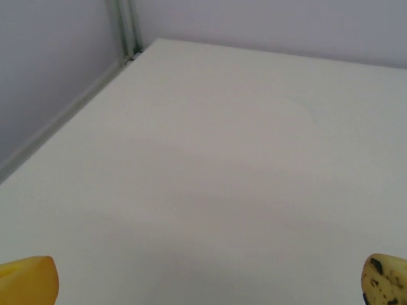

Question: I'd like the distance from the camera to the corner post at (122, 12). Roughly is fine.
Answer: 0.45 meters

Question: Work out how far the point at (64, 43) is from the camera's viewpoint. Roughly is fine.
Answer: 0.37 meters

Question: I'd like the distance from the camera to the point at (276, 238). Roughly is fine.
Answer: 0.22 meters

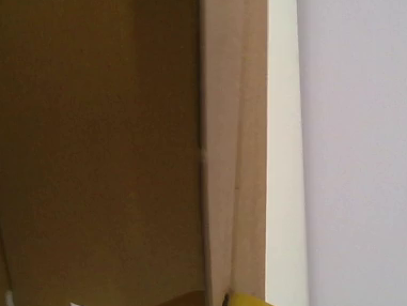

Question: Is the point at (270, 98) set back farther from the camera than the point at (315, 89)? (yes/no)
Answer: no

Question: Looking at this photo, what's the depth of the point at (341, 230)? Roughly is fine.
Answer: 0.51 meters

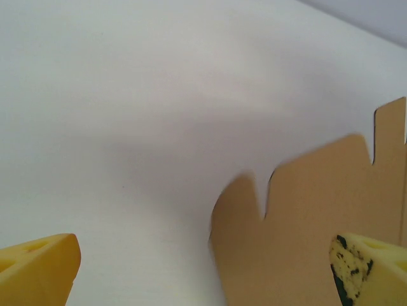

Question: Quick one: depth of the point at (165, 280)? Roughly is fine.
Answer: 0.22 meters

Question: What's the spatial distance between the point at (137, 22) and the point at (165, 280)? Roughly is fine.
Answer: 0.30 meters

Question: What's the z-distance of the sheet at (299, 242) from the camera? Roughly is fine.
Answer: 0.28 meters

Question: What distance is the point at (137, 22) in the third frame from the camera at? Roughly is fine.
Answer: 0.32 meters

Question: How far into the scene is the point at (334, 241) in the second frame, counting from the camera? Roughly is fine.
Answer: 0.52 meters

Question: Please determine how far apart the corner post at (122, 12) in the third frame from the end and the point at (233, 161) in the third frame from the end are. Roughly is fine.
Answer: 0.31 meters

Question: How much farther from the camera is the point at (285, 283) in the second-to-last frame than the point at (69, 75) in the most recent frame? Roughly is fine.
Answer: 0.20 meters

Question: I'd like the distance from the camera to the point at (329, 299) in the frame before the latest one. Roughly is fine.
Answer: 0.56 meters

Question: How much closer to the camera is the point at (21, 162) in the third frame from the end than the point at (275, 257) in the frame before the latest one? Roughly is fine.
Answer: 0.09 meters

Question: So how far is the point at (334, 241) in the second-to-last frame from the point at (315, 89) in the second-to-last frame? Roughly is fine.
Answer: 0.20 meters

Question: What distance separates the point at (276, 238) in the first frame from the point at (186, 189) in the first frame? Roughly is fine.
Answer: 0.08 meters

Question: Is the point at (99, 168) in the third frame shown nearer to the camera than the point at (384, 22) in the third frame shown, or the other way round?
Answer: the point at (99, 168) in the third frame shown

